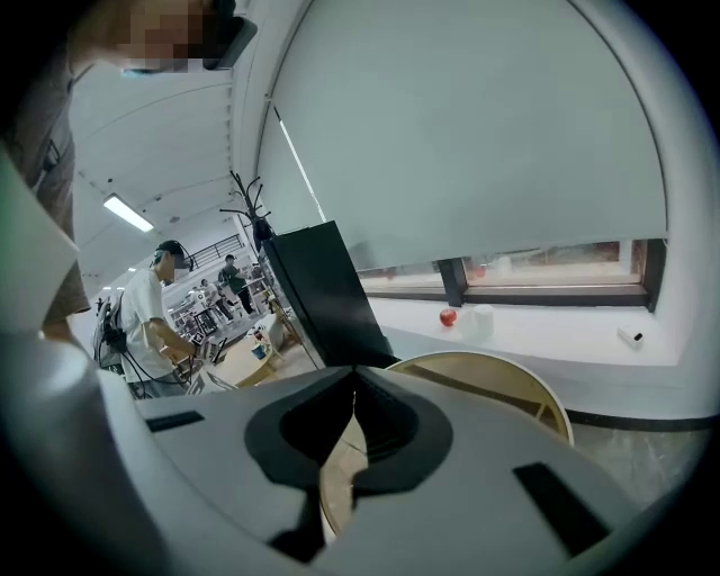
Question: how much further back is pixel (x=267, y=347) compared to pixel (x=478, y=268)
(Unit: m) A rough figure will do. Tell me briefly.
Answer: 0.37 m behind.

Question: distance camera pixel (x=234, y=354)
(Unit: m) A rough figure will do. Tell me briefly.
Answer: Maybe 1.28 m.

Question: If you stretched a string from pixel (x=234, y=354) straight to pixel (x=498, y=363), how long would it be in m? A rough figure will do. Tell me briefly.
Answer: 1.82 m

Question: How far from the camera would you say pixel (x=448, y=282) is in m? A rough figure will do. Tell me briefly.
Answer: It's roughly 0.81 m from the lens.

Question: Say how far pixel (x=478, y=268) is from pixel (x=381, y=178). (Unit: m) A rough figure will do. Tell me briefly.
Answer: roughly 0.67 m

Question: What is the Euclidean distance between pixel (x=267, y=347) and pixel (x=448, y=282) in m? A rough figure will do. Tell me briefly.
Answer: Looks like 1.28 m.

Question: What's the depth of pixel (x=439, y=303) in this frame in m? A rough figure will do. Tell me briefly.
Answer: Roughly 0.95 m from the viewpoint.

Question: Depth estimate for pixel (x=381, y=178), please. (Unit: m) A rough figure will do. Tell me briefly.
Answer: Estimated at 0.76 m.

